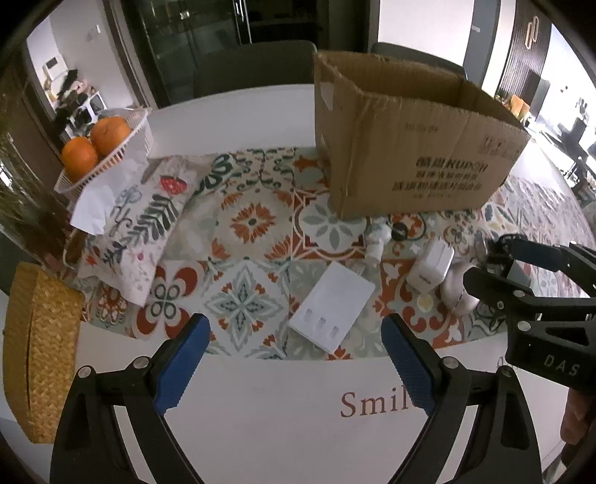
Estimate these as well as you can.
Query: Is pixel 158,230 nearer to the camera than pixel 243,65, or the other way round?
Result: Pixel 158,230 is in front.
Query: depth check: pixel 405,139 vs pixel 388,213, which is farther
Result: My answer is pixel 388,213.
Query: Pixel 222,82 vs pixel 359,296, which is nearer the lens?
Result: Pixel 359,296 is nearer.
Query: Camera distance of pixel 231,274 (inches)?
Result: Maybe 9.1 in.
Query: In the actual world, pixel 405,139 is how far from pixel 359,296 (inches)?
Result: I'd say 5.6 in.
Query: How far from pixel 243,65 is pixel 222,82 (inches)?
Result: 3.1 in
